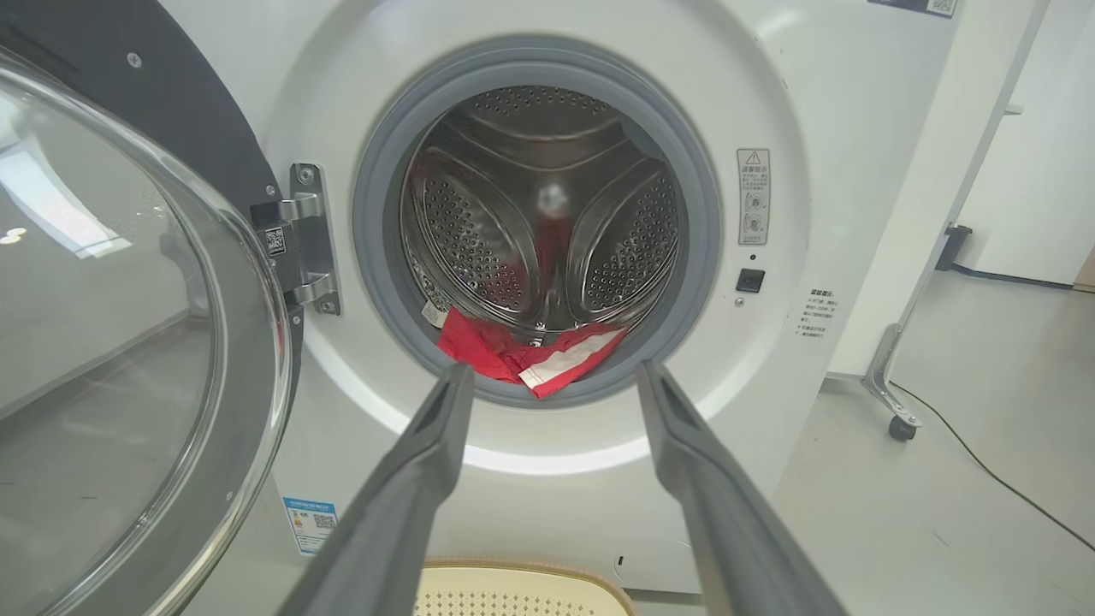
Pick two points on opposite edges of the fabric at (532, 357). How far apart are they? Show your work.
True size ≈ 14.8 cm
Edges: (439, 347), (597, 364)
Size in pixels = √((597 − 439)² + (364 − 347)²) = 159 px
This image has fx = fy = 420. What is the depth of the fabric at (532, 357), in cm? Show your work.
Distance = focal length × true size ÷ size in pixels = 420 × 14.8 ÷ 159 = 39.1 cm
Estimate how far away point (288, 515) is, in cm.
46.9
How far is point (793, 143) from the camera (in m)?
0.291
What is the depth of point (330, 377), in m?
0.387
